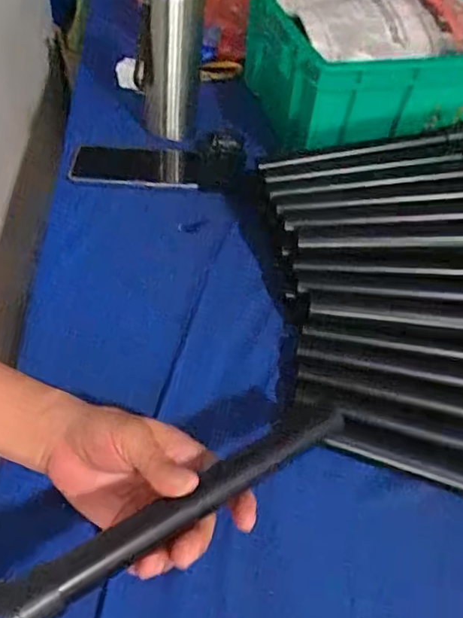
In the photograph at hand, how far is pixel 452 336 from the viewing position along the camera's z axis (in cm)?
49.1

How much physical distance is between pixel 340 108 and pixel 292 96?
0.351 feet

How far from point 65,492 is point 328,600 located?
0.628ft

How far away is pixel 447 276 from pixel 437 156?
0.510 ft

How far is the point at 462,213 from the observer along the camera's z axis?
54.4 centimetres

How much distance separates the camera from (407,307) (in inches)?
19.67

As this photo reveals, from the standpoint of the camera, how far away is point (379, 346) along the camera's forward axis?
1.616 ft

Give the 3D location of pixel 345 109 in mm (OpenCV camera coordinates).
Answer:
(126, -223, 632)

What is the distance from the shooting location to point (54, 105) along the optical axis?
4.446 ft

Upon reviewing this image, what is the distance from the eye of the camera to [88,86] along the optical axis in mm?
1341

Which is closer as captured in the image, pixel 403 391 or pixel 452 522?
pixel 452 522

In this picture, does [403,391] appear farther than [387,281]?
No

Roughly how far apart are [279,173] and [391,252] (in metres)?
0.15

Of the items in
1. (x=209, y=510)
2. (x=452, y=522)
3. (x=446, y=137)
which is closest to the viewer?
(x=209, y=510)

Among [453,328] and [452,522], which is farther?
[453,328]

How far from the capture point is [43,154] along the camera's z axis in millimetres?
1309

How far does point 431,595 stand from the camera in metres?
0.37

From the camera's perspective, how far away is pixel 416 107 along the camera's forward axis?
66.5cm

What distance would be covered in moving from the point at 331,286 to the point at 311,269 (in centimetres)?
2.6

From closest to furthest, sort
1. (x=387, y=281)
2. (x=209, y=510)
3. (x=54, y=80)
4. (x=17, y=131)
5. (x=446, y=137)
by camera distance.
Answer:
(x=209, y=510) < (x=387, y=281) < (x=446, y=137) < (x=17, y=131) < (x=54, y=80)

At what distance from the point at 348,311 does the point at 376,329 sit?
2.9 cm

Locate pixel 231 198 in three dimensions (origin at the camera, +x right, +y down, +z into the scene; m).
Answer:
(-0.002, -0.124, 0.618)

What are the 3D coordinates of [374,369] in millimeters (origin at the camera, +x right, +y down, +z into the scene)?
(122, 53, 479)
